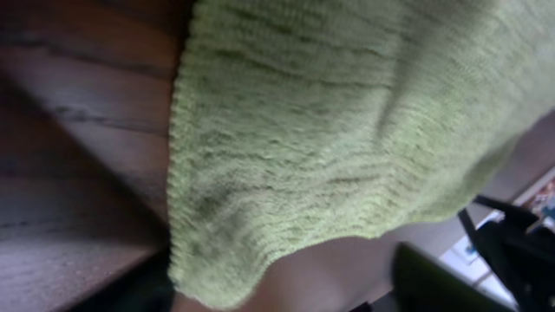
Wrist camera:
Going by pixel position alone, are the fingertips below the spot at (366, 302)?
no
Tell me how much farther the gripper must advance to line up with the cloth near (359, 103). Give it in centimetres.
1.9
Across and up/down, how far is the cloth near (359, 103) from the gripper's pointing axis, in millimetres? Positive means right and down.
[27, -48]
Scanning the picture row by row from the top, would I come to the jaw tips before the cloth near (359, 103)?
no
